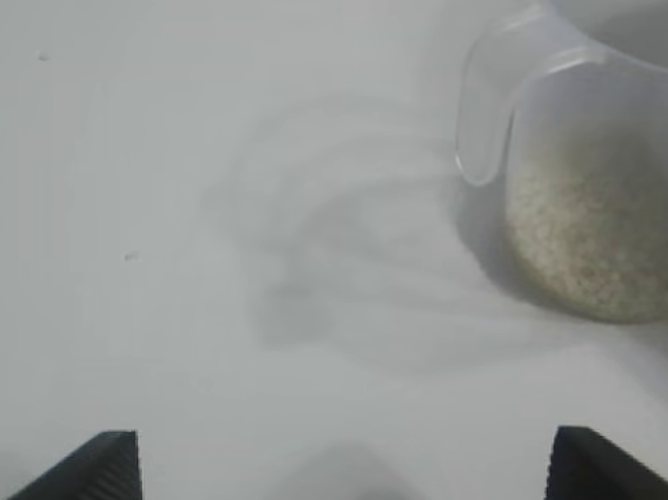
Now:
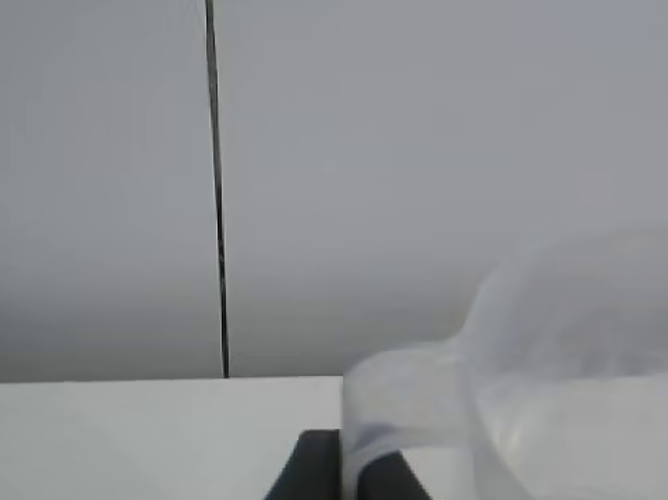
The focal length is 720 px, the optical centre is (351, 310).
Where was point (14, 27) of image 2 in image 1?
out of view
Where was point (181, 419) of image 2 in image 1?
out of view
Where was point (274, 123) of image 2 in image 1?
out of view
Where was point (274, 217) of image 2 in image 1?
out of view
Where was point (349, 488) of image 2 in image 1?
on the gripper
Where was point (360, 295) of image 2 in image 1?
out of view
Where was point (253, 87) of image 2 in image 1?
out of view
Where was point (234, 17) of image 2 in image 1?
out of view
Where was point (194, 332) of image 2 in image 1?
out of view
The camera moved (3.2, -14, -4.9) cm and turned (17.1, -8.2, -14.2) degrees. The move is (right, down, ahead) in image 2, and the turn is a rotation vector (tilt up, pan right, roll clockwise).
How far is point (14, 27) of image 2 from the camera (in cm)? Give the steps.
Match in image 1: out of view, so can't triangulate
Depth by eye ≈ 40.6 cm
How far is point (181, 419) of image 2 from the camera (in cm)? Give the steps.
Match in image 1: out of view, so can't triangulate
Depth by eye ≈ 43.2 cm
